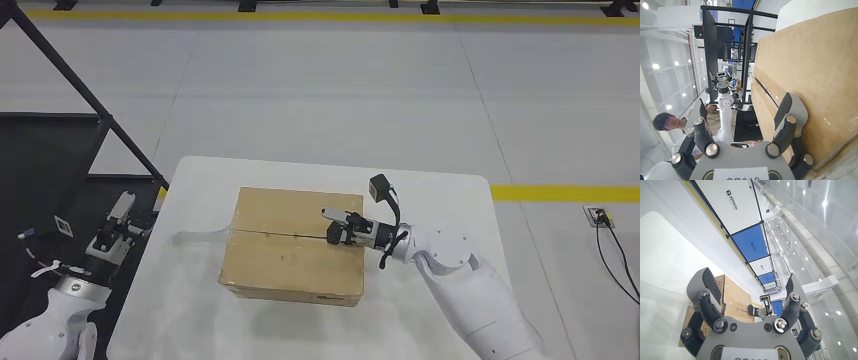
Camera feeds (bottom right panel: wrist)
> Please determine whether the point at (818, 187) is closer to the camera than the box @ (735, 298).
no
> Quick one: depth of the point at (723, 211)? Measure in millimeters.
1896
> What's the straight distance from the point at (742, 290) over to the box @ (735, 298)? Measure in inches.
4.2
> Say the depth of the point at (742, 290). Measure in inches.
18.2
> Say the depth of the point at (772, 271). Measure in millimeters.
4199
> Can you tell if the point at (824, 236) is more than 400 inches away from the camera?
no
